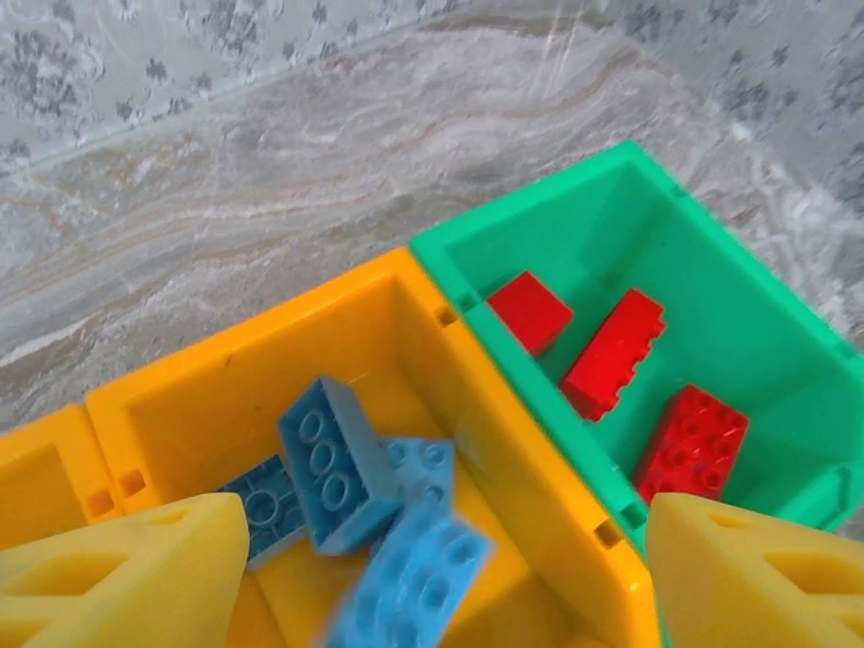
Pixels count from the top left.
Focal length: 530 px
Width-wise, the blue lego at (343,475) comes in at 3.6 centimeters.
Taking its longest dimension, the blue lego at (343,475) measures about 6.7 centimeters.
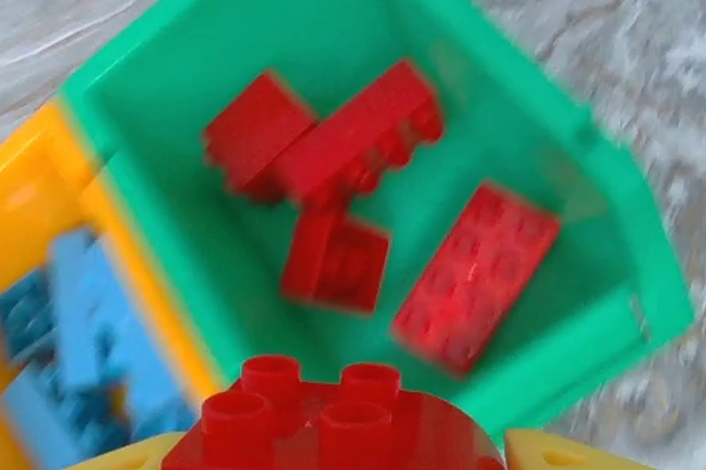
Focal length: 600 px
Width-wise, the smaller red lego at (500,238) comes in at 3.1 centimeters.
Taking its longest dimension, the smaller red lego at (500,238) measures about 6.3 centimeters.
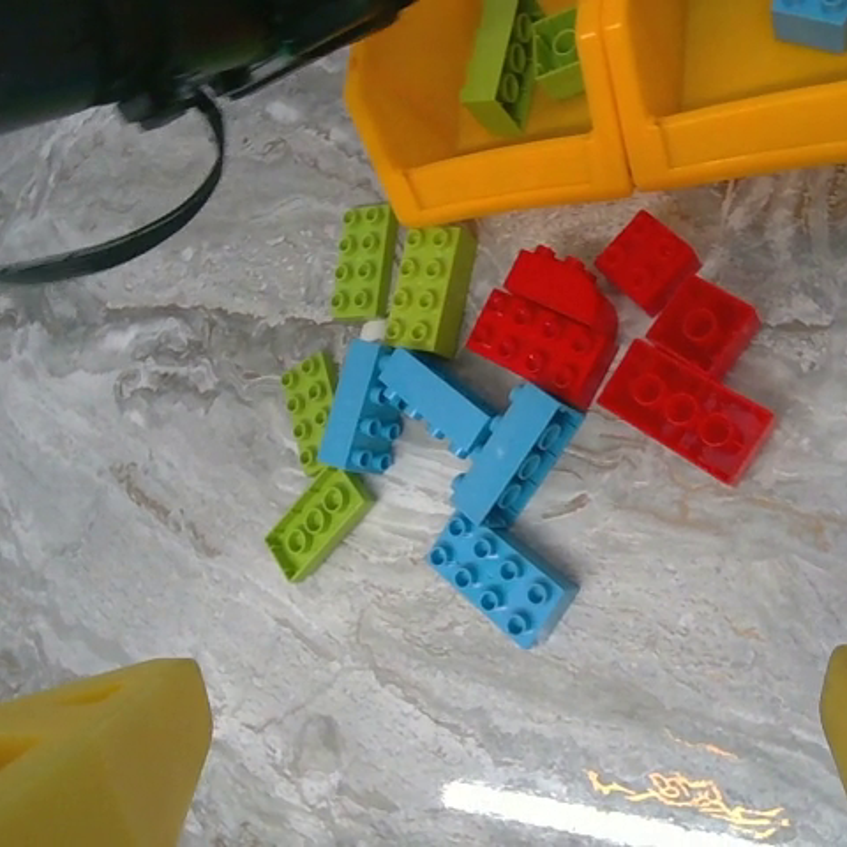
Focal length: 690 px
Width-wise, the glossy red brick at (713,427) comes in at 3.1 centimeters.
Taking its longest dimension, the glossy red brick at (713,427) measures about 6.3 centimeters.
